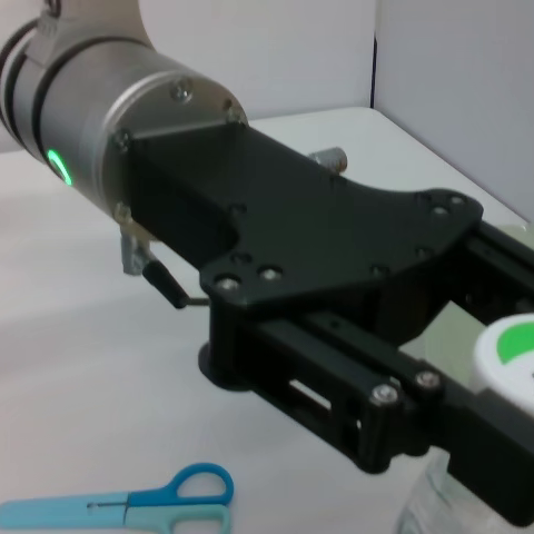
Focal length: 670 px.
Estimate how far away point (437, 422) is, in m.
0.13
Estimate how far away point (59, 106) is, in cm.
21.5
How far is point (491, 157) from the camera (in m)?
0.66
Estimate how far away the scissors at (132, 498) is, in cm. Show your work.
Physical size ≈ 10.6 cm
Opposite edges: (32, 498), (231, 498)
Size in the image = 231 - 32 = 199 px
Distance from the camera = focal length · physical size / size in the image = 670 · 10.6 / 199 = 35.7 cm
